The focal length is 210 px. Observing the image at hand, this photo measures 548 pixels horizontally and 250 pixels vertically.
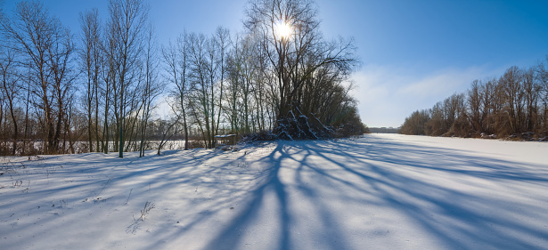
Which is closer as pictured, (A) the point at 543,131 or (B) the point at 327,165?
(B) the point at 327,165

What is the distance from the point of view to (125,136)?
53.7ft

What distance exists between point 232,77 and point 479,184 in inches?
690

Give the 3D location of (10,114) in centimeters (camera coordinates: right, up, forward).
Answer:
(-1580, 64, 1242)

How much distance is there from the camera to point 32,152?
35.1 ft

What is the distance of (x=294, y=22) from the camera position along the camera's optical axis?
1466cm

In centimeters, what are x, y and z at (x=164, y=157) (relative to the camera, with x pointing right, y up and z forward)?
(-437, -128, 827)

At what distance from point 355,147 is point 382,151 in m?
2.17

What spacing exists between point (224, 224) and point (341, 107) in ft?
125

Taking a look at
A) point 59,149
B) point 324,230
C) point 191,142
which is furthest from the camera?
point 191,142

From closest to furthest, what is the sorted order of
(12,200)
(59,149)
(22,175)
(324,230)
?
1. (324,230)
2. (12,200)
3. (22,175)
4. (59,149)

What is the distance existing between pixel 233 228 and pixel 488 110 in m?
37.8

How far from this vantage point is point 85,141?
1650 cm

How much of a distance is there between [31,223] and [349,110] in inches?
1663

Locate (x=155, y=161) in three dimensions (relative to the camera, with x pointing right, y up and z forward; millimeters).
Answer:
(-3987, -1229, 6977)

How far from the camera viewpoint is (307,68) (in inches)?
630

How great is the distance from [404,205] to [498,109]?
3363 centimetres

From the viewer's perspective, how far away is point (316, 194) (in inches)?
130

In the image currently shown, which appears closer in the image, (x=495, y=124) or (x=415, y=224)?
(x=415, y=224)

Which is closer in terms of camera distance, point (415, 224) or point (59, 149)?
point (415, 224)

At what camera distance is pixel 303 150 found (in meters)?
8.88

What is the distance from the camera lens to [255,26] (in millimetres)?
14977

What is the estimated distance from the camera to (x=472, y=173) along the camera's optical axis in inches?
173
